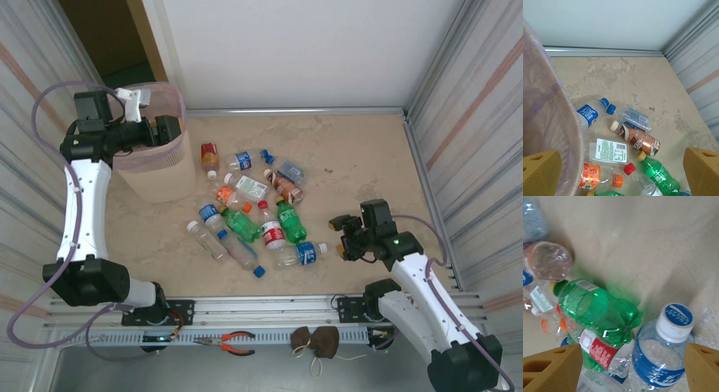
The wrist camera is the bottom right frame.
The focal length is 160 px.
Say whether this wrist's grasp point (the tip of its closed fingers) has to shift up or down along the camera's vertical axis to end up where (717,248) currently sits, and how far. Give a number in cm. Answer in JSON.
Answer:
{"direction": "up", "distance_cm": 6.8}

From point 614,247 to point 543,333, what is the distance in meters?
0.426

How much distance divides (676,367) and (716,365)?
9.1 cm

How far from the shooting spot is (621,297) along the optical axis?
0.765 ft

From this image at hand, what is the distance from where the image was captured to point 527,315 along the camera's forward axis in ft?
1.751

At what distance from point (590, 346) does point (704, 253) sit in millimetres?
203

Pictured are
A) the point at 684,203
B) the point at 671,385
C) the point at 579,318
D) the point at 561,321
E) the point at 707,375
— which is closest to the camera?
the point at 707,375

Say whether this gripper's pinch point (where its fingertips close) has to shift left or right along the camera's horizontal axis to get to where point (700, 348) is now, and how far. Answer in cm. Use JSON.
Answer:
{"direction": "right", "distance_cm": 3.4}

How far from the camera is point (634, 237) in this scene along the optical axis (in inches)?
6.38

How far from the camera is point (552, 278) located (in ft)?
0.758

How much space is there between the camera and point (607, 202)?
6.40 inches

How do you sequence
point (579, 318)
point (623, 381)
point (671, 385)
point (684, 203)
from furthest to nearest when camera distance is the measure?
point (623, 381) → point (579, 318) → point (671, 385) → point (684, 203)

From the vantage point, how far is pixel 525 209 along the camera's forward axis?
231mm

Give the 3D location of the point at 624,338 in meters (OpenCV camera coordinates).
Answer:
(0.004, 0.054, 0.197)

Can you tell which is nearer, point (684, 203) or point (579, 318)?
point (684, 203)

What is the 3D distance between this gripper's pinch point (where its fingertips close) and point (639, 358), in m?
0.077

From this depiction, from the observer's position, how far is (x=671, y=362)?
0.146 metres

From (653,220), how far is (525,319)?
0.523 meters

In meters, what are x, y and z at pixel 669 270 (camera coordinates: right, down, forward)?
(0.048, -0.024, 0.156)

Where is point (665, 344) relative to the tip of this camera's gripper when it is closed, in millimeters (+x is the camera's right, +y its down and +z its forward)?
(34, 14, 53)

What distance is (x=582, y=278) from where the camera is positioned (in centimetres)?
27.6

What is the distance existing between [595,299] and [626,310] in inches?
1.66

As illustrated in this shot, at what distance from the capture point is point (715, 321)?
5.95 inches

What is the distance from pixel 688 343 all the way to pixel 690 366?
0.039 ft

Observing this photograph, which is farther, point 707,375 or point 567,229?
point 567,229

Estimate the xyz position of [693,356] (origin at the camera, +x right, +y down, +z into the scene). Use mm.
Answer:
(37, 32, 79)

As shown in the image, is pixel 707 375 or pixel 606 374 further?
pixel 606 374
